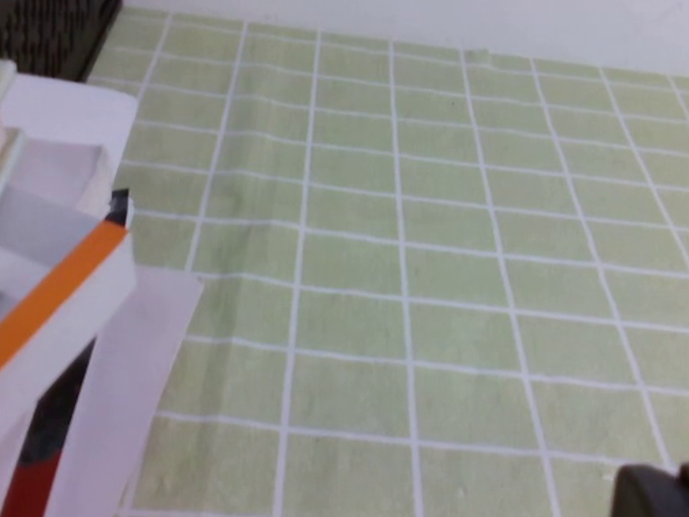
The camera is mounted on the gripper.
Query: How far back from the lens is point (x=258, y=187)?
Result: 43.2 cm
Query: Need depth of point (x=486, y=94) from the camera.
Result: 54.5 cm
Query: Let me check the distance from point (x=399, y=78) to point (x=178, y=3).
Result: 15.4 cm
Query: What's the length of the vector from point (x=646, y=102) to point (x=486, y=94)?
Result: 11.5 cm
